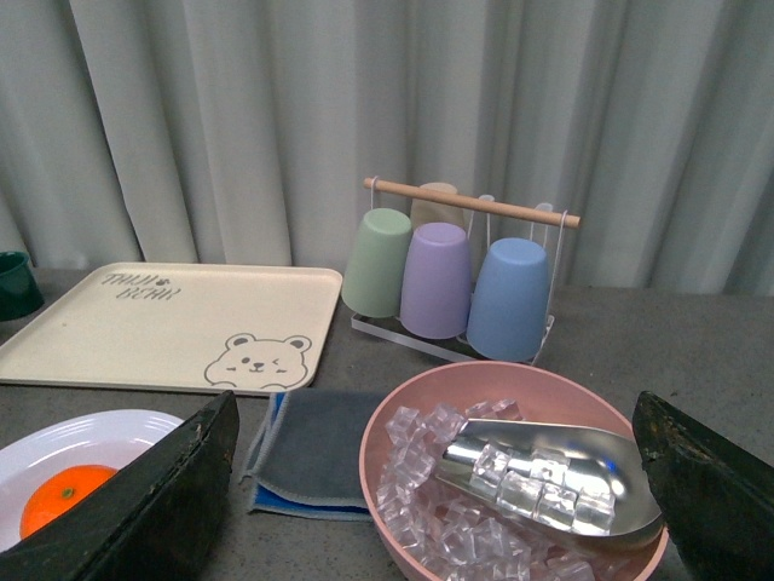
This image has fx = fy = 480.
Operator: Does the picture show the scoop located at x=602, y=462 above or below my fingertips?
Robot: Below
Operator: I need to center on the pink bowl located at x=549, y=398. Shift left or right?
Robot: Right
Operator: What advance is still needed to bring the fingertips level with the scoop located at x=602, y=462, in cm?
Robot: Roughly 14.3 centimetres
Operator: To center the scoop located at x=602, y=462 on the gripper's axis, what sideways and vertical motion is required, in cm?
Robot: 13.3 centimetres right, 18.3 centimetres down
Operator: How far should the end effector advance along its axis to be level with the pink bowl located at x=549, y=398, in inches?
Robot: Roughly 8.7 inches
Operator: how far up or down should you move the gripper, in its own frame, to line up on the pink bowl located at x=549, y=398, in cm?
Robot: 19.9 centimetres down
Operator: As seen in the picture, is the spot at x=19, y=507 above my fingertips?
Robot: No
